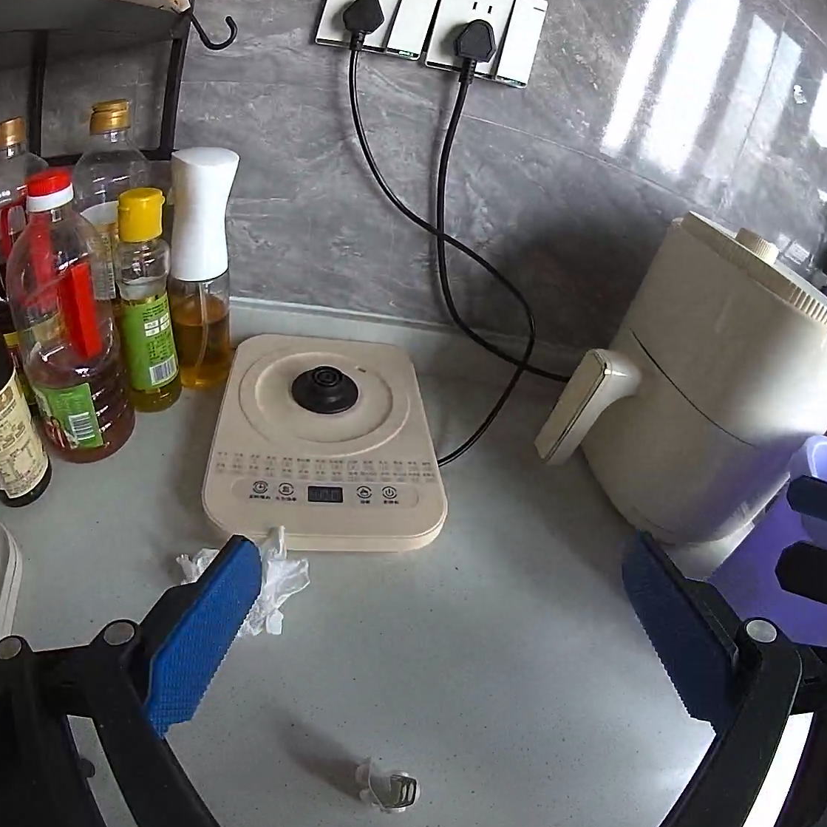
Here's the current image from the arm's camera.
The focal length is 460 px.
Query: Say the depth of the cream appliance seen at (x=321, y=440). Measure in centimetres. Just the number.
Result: 33.3
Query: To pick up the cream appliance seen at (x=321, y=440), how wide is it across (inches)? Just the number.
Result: 6.6
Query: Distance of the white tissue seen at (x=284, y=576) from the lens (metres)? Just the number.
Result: 0.243
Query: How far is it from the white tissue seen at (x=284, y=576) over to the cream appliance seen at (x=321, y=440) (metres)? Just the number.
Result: 0.117
